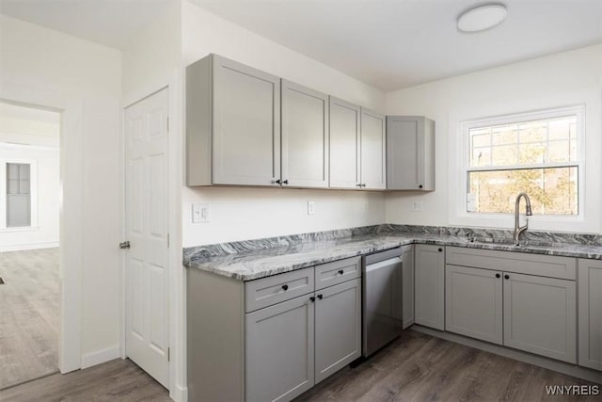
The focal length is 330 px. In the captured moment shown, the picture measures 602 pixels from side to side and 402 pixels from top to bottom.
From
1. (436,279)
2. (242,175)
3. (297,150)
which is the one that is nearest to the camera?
(242,175)

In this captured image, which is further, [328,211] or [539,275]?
[328,211]

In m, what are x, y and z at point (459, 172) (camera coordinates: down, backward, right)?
(-0.30, -3.53, 1.69)

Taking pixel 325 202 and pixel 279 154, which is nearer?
pixel 279 154

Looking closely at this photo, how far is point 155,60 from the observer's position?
2359mm

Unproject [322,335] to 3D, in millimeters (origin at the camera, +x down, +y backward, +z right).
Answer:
(893, -2199, 140)

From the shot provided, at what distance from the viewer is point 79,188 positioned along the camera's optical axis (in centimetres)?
257

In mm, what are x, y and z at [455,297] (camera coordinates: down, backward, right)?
(882, -3018, 1409)

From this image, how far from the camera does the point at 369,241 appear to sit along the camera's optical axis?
3092 millimetres

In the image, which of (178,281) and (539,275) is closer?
(178,281)

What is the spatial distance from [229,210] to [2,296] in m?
3.91

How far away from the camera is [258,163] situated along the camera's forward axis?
2.20m

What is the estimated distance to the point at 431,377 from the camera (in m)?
2.43

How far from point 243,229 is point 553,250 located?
7.70ft

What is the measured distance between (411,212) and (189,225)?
104 inches

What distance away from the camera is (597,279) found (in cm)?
233

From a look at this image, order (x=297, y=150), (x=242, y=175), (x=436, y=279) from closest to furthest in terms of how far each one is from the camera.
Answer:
(x=242, y=175)
(x=297, y=150)
(x=436, y=279)

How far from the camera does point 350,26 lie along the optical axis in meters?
2.48

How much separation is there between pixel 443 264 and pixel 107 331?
2.96m

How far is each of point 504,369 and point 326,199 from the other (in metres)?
1.99

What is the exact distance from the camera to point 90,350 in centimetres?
260

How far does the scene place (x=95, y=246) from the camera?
8.66 feet

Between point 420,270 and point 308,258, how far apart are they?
5.12 feet
